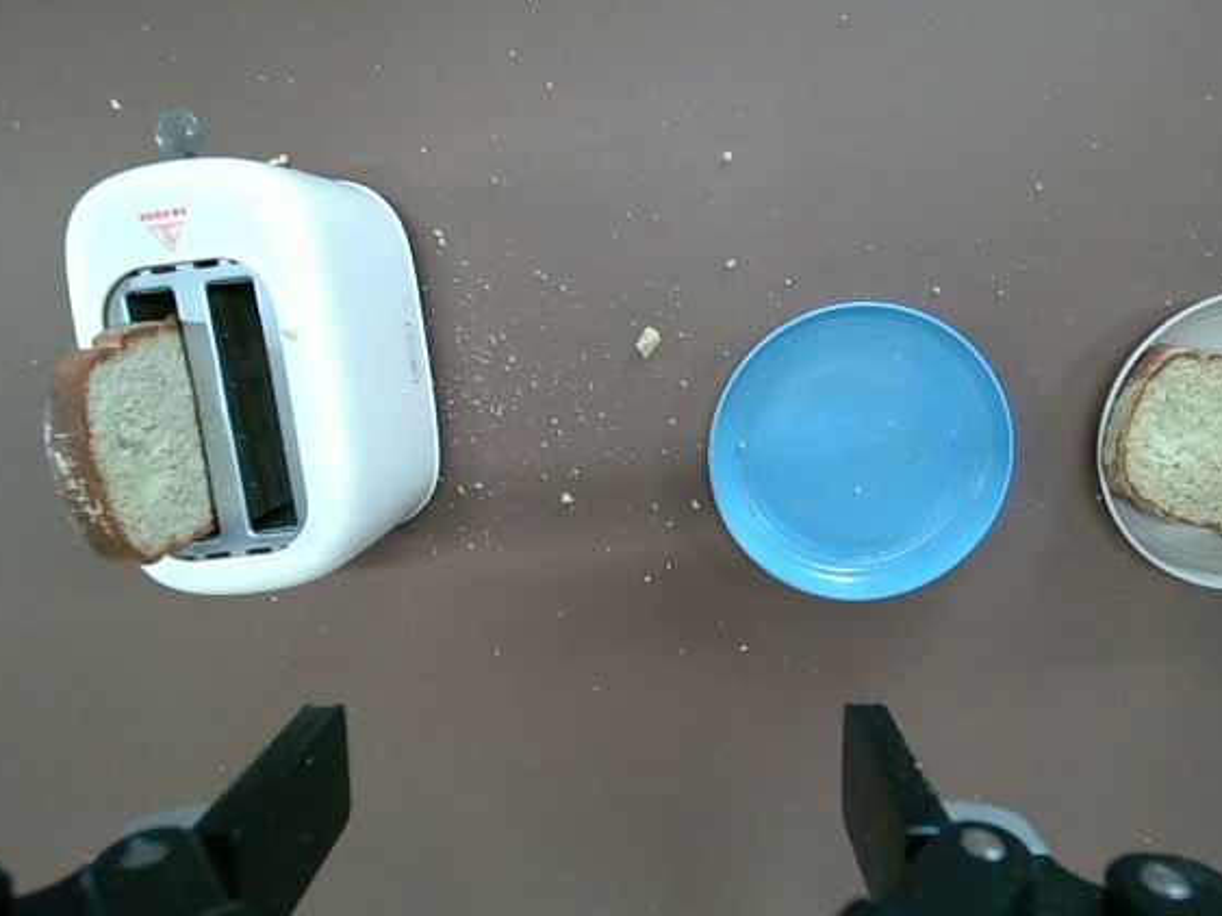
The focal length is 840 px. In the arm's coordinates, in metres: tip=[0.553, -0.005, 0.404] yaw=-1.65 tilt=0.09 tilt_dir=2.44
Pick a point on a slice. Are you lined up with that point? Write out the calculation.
Slice: at (126, 454)
Where the gripper would land: (669, 397)
Offset right in the image ~ -0.234 m
Offset up in the image ~ 0.011 m (as if seen from straight overhead; perspective puts the point's pixel below the landing spot)
Image right, in the arm's axes = (cos(yaw), sin(yaw)) = (cos(-1.65), sin(-1.65)) = (-0.079, -0.997)
Image up, in the arm's axes = (-sin(yaw), cos(yaw)) = (0.997, -0.079)
Move = offset right * image right + offset up * image up = -0.234 * (-0.079, -0.997) + 0.011 * (0.997, -0.079) = (0.029, 0.232) m
New position = tip + move = (0.553, -0.005) + (0.029, 0.232) = (0.582, 0.227) m
Length of the move = sqrt(0.029**2 + 0.232**2) = 0.234 m
Lined up (within 0.02 m)? 0.234 >= 0.02, so no
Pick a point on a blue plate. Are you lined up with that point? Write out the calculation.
Blue plate: at (858, 448)
Where the gripper would land: (669, 397)
Offset right in the image ~ 0.126 m
Offset up in the image ~ -0.035 m
Image right, in the arm's axes = (cos(yaw), sin(yaw)) = (cos(-1.65), sin(-1.65)) = (-0.079, -0.997)
Image up, in the arm's axes = (-sin(yaw), cos(yaw)) = (0.997, -0.079)
Move = offset right * image right + offset up * image up = 0.126 * (-0.079, -0.997) + (-0.035) * (0.997, -0.079) = (-0.045, -0.123) m
New position = tip + move = (0.553, -0.005) + (-0.045, -0.123) = (0.508, -0.128) m
Length of the move = sqrt((-0.045)**2 + (-0.123)**2) = 0.131 m
Lined up (within 0.02 m)? 0.131 >= 0.02, so no
